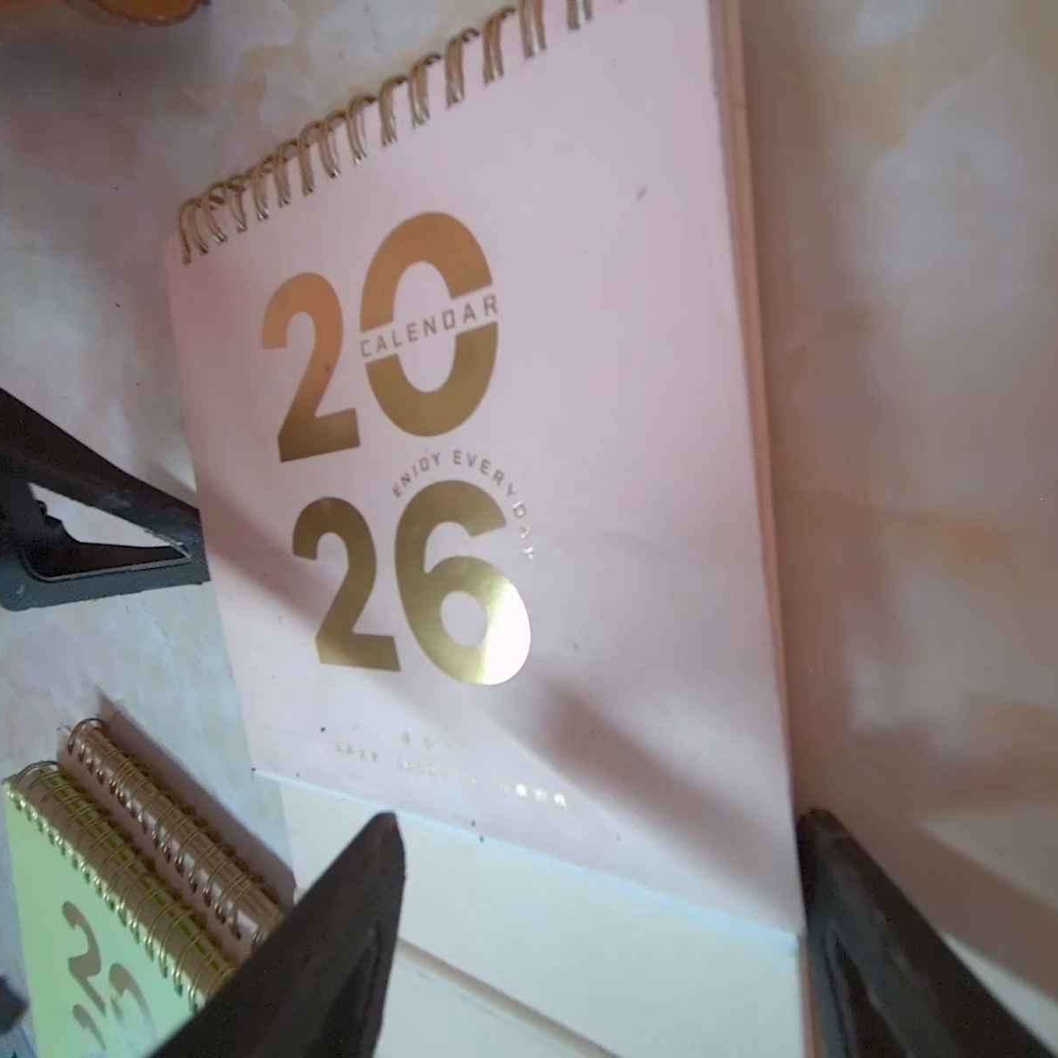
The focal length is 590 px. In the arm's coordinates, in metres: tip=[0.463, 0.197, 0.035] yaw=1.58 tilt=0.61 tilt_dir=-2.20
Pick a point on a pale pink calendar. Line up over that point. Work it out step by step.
Pale pink calendar: pixel (520, 512)
Going straight down, the gripper lands at: (637, 801)
Offset right in the picture ≈ -0.021 m
Offset up in the picture ≈ 0.049 m
Picture right, in the arm's axes = (cos(yaw), sin(yaw)) = (cos(1.58), sin(1.58)) = (-0.009, 1.000)
Picture up, in the arm's axes = (-sin(yaw), cos(yaw)) = (-1.000, -0.009)
Move = offset right × picture right + offset up × picture up = -0.021 × (-0.009, 1.000) + 0.049 × (-1.000, -0.009) = (-0.049, -0.021) m
Goal = tip + move = (0.463, 0.197) + (-0.049, -0.021) = (0.414, 0.176) m
Length of the move = √((-0.049)² + (-0.021)²) = 0.053 m
Already lined up (within 0.02 m)? 0.053 ≥ 0.02, so no
